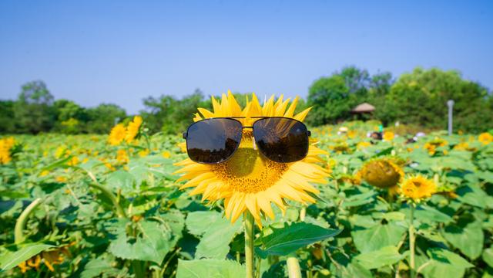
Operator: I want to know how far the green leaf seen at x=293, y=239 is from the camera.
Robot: 36.4 centimetres
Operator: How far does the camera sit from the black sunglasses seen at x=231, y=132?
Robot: 37.4 centimetres
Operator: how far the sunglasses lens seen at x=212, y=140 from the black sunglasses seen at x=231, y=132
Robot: 2.3 centimetres
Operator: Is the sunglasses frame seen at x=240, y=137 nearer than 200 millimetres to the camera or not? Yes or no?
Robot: no
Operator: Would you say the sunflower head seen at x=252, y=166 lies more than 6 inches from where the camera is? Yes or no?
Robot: yes
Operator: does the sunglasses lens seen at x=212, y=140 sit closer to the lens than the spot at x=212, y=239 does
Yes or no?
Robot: yes
